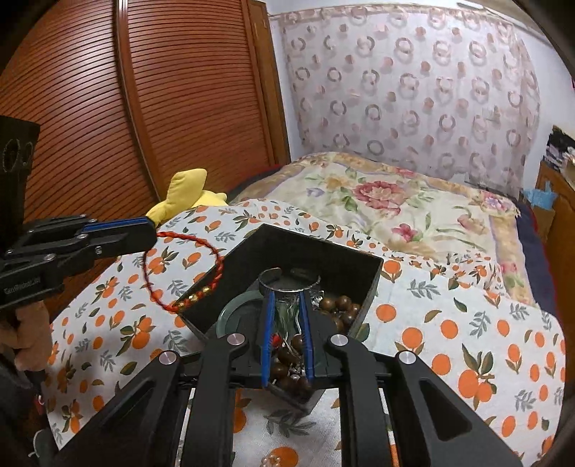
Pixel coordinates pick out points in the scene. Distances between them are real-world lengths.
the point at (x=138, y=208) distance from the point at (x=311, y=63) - 74.1 inches
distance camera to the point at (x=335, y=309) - 6.8 inches
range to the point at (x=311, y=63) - 59.8 inches
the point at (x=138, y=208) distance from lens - 28.8 inches
